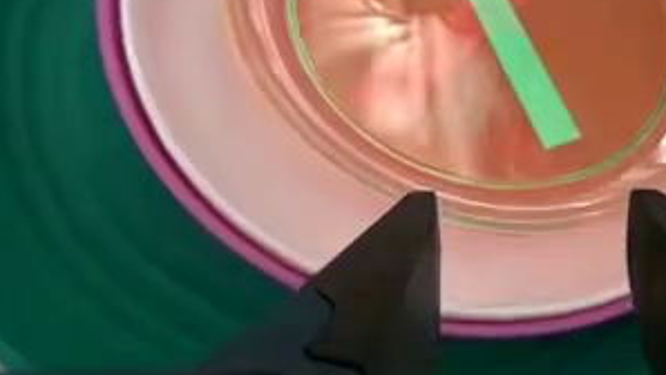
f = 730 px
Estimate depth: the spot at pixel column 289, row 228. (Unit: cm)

Estimated at 16.9cm.

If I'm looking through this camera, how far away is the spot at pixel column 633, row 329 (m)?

It's roughly 0.171m from the lens.

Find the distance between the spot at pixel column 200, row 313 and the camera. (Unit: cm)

About 18.7cm from the camera.

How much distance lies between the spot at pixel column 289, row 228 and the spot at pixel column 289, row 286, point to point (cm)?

Best guess: 1.3cm.

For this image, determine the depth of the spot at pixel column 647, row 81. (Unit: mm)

Around 200mm.

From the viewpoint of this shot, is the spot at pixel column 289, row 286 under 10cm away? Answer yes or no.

no

